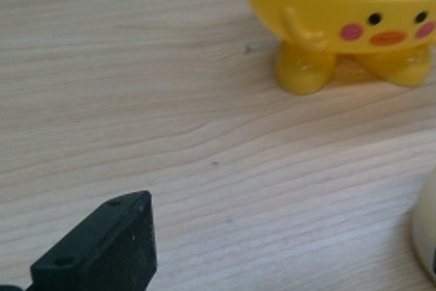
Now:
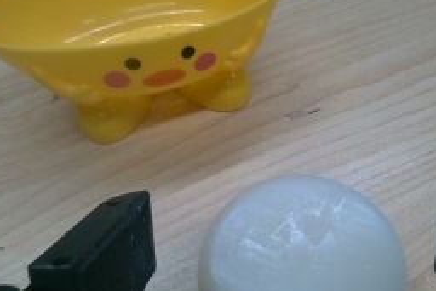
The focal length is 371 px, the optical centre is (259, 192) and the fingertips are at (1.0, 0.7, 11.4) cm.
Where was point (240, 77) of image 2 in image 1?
[427, 56]
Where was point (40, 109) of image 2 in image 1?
[235, 57]
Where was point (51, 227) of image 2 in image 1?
[259, 153]
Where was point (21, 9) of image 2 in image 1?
out of view
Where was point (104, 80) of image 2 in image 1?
[341, 30]
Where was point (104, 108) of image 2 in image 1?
[309, 61]
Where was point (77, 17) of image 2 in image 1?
out of view
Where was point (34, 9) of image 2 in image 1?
out of view
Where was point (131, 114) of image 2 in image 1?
[325, 73]
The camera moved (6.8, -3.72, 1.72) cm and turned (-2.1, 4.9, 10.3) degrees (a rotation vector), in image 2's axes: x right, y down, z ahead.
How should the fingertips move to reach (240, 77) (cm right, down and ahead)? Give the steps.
Same point in image 1: (427, 56)
Lens distortion: small
With the camera's turn undone = (427, 56) rotated by (2.1, -4.9, -10.3) degrees = (365, 20)
Shift in x = 365 - 240 = 125 px
Pixels from centre = 365 - 259 = 106 px
Depth = (focal length * move right - pixels from centre * move ahead) / shift = (371 * 6.8 - 106 * 1.72) / 125 = (2522.8 - 182.32) / 125 = 2340.48 / 125 = 18.7 cm
Right of the camera = (x - centre x) * depth / focal length = (240 - 259) * 18.7 / 371 = -1.0 cm
Down from the camera = (y - centre y) * depth / focal length = (77 - 192) * 18.7 / 371 = -5.8 cm
From the fingertips = (right, down, depth) - fingertips = (-1.0, -5.8, 18.7) - (1.0, 0.7, 11.4) = (-2.0, -6.5, 7.3) cm
Would closing now pinch that exact spot? no
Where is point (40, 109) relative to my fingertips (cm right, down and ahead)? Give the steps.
Same point in image 1: (235, 57)
Lens distortion: small
With the camera's turn undone = (235, 57) rotated by (2.1, -4.9, -10.3) degrees = (177, 49)
Shift in x = 177 - 40 = 137 px
Pixels from centre = 177 - 259 = -82 px
Depth = (focal length * move right - pixels from centre * move ahead) / shift = (371 * 6.8 - (-82) * 1.72) / 137 = (2522.8 - (-141.04)) / 137 = 2663.84 / 137 = 19.4 cm
Right of the camera ≈ -11.6 cm
Down from the camera ≈ -4.4 cm
From the fingertips = (right, down, depth) - fingertips = (-11.6, -4.4, 19.4) - (1.0, 0.7, 11.4) = (-12.6, -5.1, 8.0) cm
Would closing now pinch that exact spot? no
